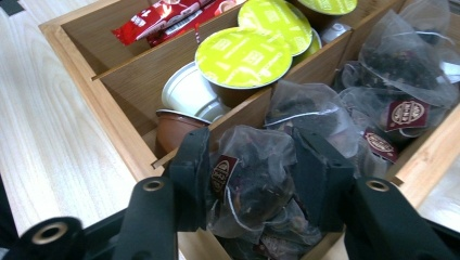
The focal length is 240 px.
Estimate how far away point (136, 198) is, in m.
0.063
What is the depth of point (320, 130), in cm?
12.6
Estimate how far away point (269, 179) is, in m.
0.106
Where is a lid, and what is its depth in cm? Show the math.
Location: (243, 57)
Endpoints: (195, 57), (291, 57)
Apparent span = 291 − 195 = 96 px
Real span ≈ 5.2 cm
Depth = focal length × real span ÷ apparent span = 240 × 5.2 ÷ 96 = 13.0 cm
